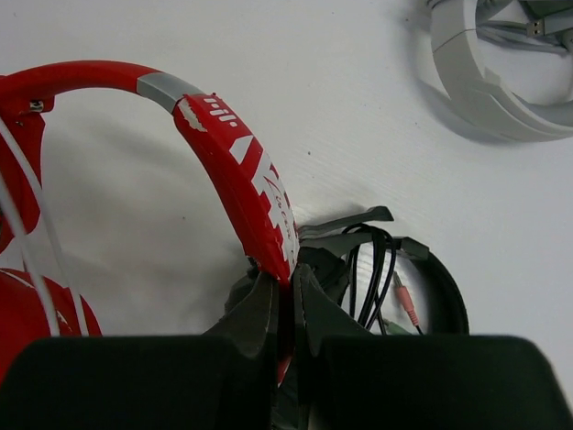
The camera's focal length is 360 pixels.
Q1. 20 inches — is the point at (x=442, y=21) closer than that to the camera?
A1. Yep.

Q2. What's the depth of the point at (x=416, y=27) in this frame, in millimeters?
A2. Roughly 320 millimeters.

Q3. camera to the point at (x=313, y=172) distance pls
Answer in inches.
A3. It's roughly 12 inches from the lens.

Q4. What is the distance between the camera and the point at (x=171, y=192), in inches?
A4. I'd say 11 inches.

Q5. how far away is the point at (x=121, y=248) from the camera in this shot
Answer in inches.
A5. The point at (x=121, y=248) sits about 11 inches away.

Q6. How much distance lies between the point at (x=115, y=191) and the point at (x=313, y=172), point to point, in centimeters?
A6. Around 16 centimeters.

